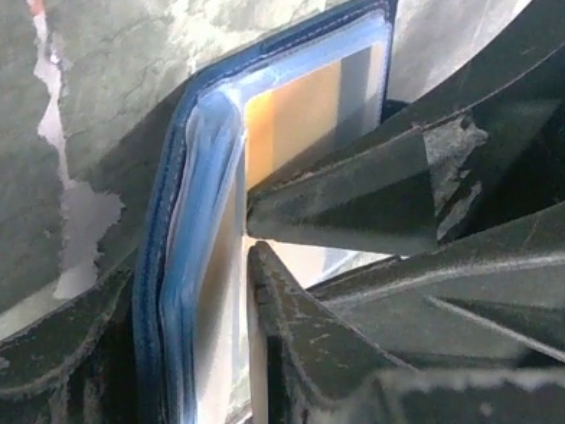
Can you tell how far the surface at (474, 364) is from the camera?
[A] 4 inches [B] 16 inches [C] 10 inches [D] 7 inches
[D]
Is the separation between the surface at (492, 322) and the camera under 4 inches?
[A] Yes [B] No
[B]
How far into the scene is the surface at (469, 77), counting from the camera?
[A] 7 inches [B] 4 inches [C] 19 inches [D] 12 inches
[A]
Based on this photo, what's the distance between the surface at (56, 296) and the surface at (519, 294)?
4 inches
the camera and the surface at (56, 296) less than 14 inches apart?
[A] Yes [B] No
[A]
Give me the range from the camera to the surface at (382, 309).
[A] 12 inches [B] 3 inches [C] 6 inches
[C]
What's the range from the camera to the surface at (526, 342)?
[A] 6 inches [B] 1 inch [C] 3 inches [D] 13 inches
[A]
